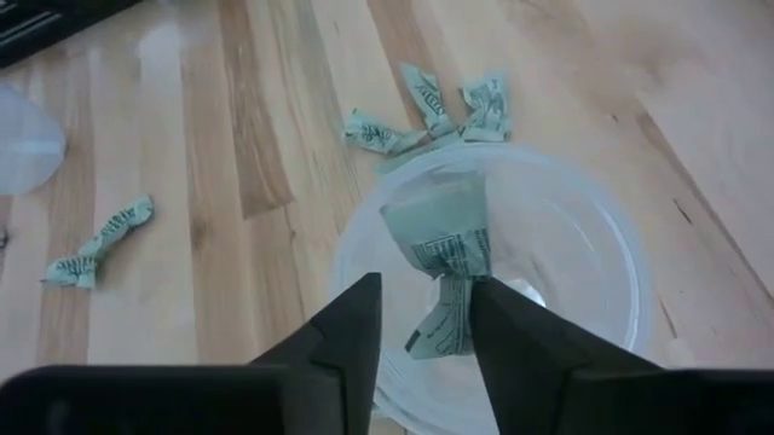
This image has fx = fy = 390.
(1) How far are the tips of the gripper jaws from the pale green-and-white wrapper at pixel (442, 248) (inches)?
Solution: 0.4
